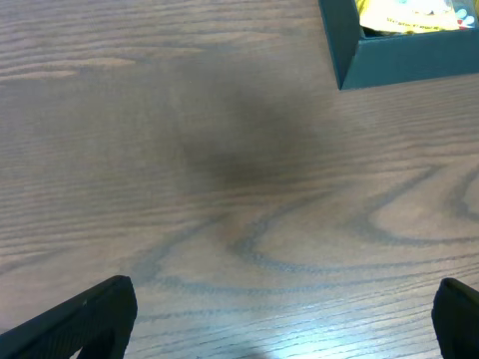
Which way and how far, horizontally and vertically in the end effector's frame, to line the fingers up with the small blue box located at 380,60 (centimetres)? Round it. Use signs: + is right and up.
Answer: [9, 4]
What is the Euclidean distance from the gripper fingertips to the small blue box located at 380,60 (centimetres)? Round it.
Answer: 26
